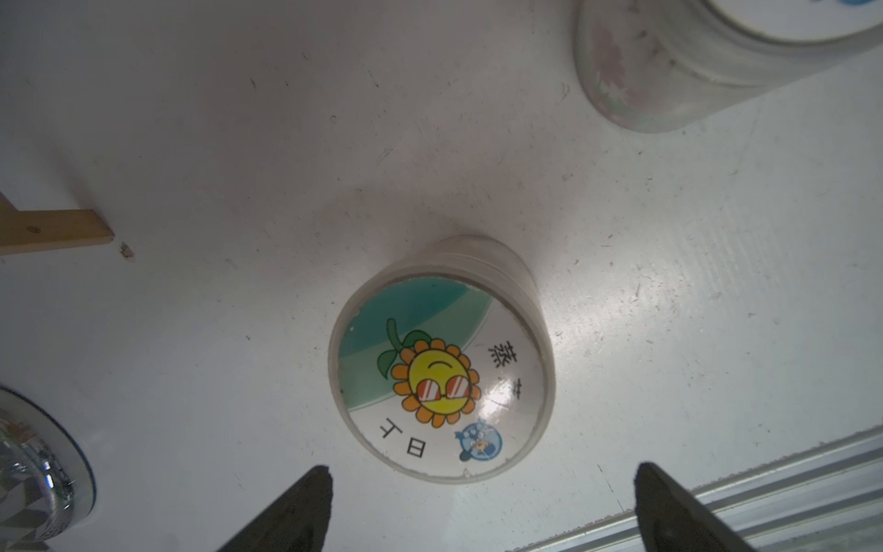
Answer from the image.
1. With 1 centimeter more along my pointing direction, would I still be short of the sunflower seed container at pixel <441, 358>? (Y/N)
Y
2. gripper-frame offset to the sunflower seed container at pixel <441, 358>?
0.9 cm to the left / 2.2 cm up / 2.3 cm forward
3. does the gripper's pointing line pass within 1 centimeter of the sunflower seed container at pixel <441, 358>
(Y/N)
N
